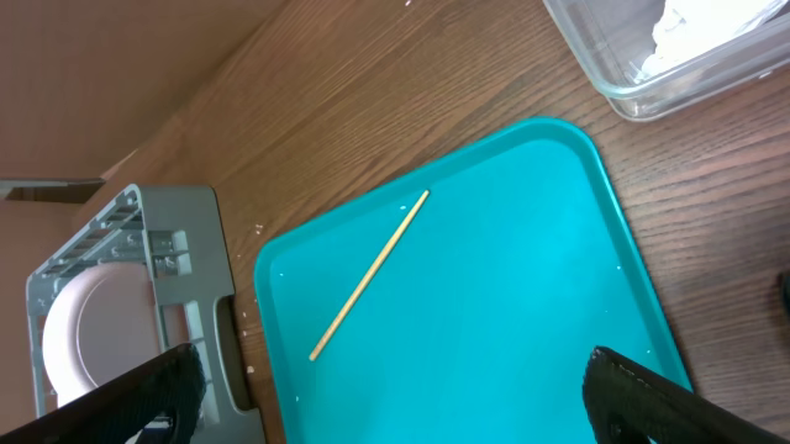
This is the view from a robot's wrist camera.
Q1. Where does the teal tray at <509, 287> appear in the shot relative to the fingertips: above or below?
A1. In the shot, the teal tray at <509, 287> is above the fingertips.

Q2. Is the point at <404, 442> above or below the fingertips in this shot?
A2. The point at <404, 442> appears below the fingertips in the shot.

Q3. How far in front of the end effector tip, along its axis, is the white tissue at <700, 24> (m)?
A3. 0.200 m or so.

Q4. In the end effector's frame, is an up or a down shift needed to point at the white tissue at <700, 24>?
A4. Move the gripper up.

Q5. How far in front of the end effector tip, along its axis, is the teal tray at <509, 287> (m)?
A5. 0.214 m or so.

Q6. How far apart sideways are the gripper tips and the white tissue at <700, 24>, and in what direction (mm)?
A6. Probably 187 mm right.

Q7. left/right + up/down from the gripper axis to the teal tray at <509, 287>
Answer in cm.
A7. The gripper should go 9.8 cm right and 12.2 cm down.

